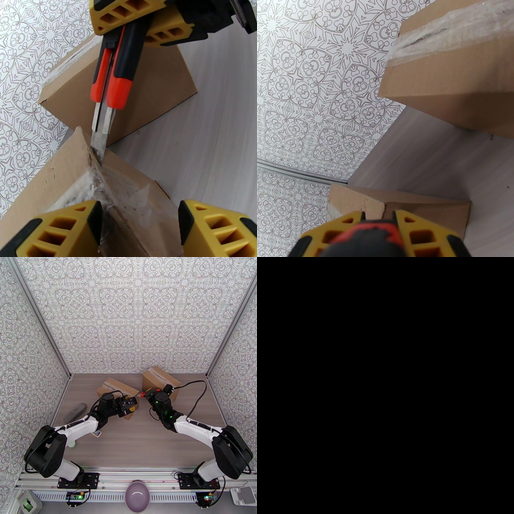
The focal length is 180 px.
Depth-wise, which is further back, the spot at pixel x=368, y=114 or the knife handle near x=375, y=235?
The spot at pixel x=368, y=114 is the more distant one.

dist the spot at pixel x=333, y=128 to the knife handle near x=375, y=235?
About 54 centimetres.

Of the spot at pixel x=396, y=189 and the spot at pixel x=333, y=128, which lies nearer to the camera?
It looks like the spot at pixel x=396, y=189 is nearer.

